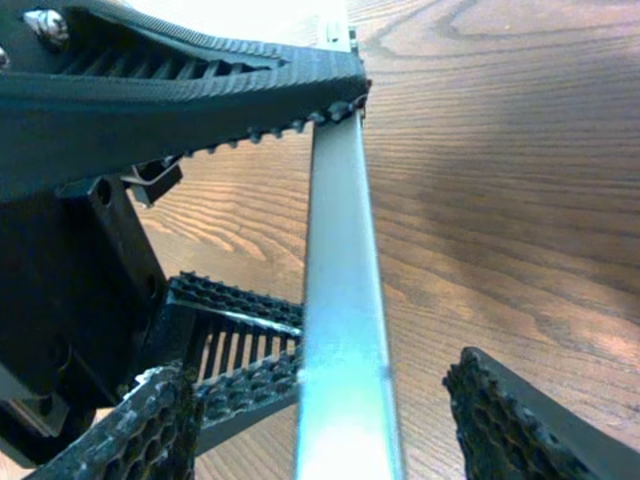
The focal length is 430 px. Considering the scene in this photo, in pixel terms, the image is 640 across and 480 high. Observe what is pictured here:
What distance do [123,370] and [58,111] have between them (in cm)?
9.4

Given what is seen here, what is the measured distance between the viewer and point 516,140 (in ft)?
0.928

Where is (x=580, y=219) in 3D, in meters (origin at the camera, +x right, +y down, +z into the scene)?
(0.139, -0.011, 0.234)

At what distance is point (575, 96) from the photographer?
269 millimetres

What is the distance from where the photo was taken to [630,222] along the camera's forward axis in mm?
218

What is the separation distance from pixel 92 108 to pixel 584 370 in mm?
224

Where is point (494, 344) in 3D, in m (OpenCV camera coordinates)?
(0.093, 0.056, 0.234)

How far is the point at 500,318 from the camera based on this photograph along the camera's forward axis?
0.783 ft

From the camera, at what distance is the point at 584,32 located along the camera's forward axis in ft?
0.937

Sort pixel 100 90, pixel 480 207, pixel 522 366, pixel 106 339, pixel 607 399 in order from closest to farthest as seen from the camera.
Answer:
pixel 100 90
pixel 106 339
pixel 607 399
pixel 522 366
pixel 480 207

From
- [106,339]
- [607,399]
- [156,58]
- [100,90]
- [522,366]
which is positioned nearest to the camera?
[100,90]

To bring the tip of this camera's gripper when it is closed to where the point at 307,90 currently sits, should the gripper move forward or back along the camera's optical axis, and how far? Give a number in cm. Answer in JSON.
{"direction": "back", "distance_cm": 2.1}

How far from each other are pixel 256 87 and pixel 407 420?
0.736 ft

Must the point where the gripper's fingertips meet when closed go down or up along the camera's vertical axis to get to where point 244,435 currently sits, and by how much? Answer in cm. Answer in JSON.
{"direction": "down", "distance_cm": 11.1}

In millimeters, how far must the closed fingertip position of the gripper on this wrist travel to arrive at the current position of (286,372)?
31

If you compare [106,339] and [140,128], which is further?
[106,339]

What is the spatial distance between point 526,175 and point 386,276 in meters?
0.109

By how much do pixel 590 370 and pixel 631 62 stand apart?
182mm

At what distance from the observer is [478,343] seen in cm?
24.0

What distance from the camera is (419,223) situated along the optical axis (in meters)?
0.305

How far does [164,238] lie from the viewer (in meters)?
0.572

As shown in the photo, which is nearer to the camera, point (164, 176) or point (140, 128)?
point (140, 128)

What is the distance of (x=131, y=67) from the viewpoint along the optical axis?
8.4 centimetres

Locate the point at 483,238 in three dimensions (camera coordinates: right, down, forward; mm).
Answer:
(99, -1, 267)

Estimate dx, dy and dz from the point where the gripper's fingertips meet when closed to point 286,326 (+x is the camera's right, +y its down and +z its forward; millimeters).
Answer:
(-8, -7, 45)

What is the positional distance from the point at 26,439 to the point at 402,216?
25.9 centimetres

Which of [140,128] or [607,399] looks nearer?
[140,128]
